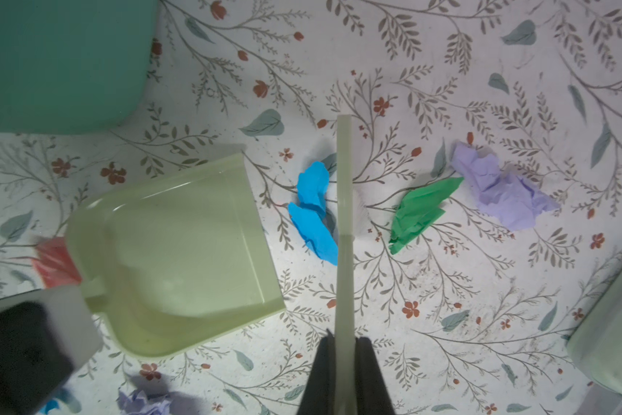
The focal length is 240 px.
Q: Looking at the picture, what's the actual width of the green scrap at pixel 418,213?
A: About 3.5 centimetres, judging by the image.
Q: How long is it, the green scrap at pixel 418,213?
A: Around 7.1 centimetres long.
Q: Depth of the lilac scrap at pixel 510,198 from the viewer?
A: The camera is 21.4 centimetres from the lilac scrap at pixel 510,198.
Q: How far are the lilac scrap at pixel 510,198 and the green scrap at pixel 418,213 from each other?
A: approx 8.3 centimetres
